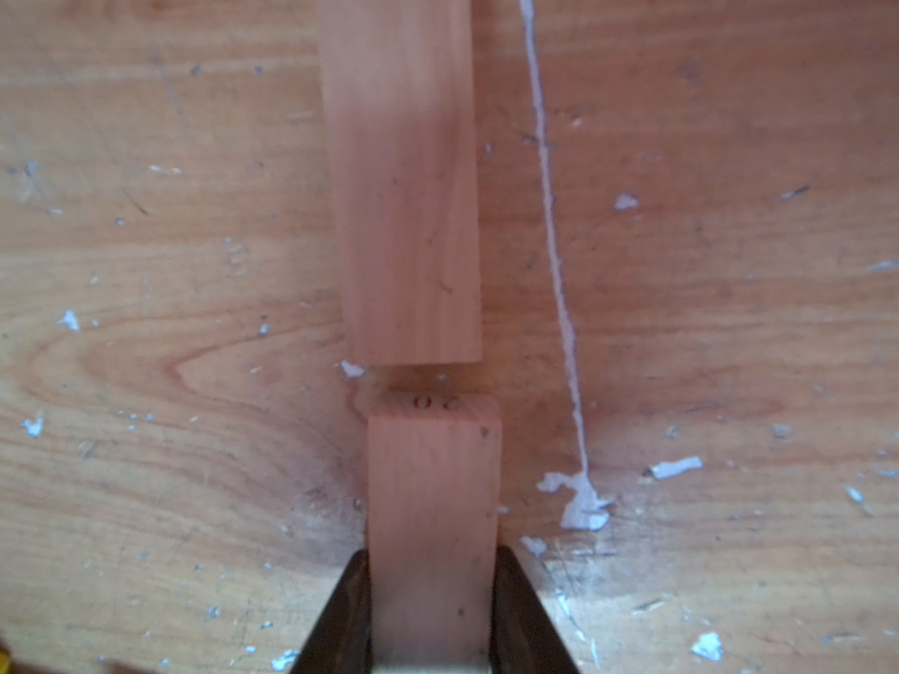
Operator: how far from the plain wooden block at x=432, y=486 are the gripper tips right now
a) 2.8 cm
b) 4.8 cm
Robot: a
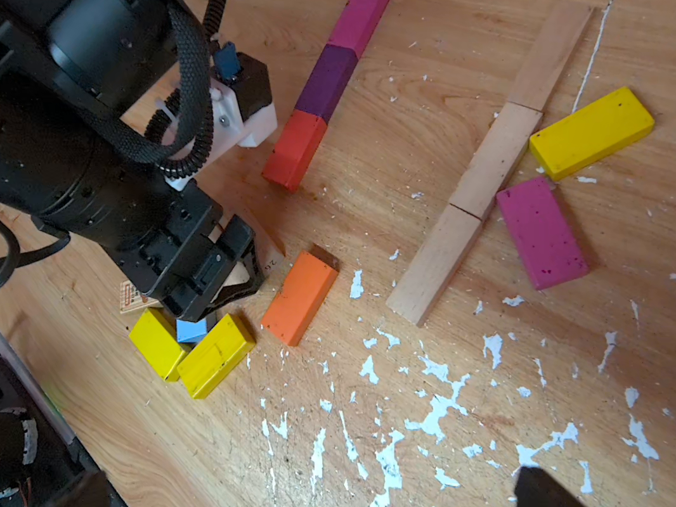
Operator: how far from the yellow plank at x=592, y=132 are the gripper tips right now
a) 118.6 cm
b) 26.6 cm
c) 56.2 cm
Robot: b
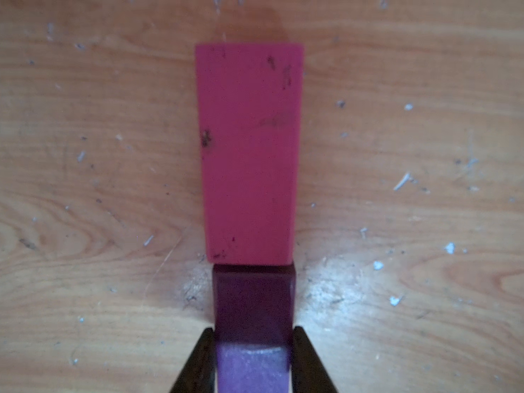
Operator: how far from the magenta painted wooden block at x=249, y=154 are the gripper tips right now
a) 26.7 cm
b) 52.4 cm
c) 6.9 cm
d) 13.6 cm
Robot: c
